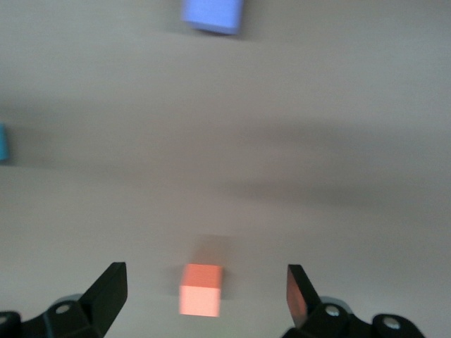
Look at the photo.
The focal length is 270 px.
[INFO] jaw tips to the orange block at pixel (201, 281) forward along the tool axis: 0.289 m
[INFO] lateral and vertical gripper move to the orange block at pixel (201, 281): left by 0.032 m; down by 0.167 m
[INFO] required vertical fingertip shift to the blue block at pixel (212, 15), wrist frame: up by 0.223 m
